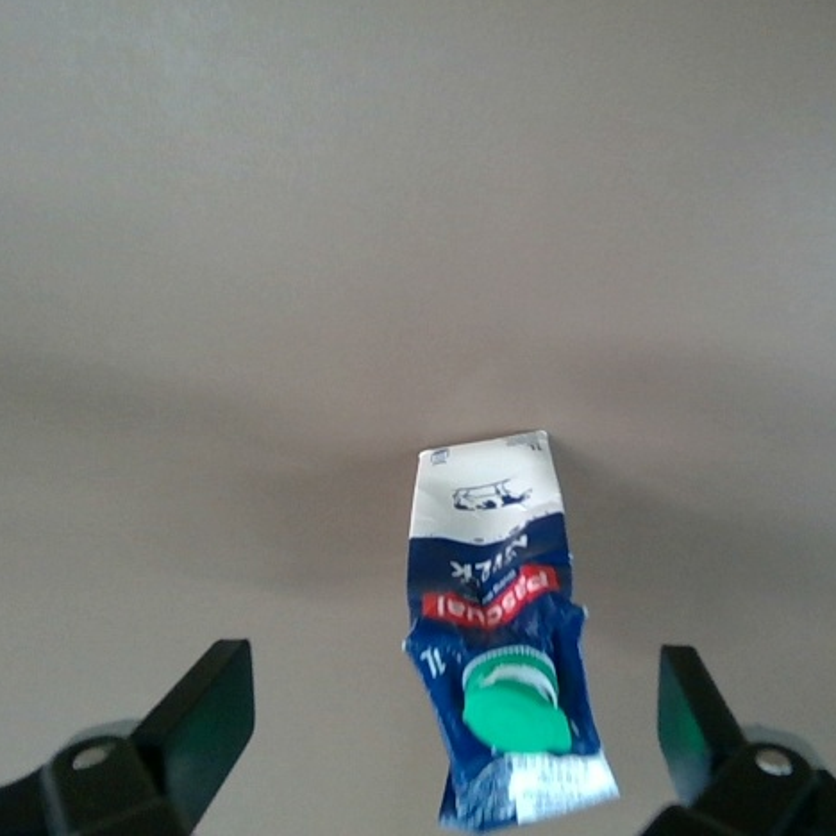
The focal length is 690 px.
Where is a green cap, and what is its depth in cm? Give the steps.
Pixel: (513, 715)
Edges: (517, 645), (517, 751)
Size in the image = 751 − 645 = 106 px
Actual size ≈ 3.3 cm
Depth = focal length × actual size ÷ size in the image = 690 × 3.3 ÷ 106 = 21.5 cm
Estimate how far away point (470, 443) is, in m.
0.392
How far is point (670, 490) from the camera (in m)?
0.408
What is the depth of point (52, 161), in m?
0.352
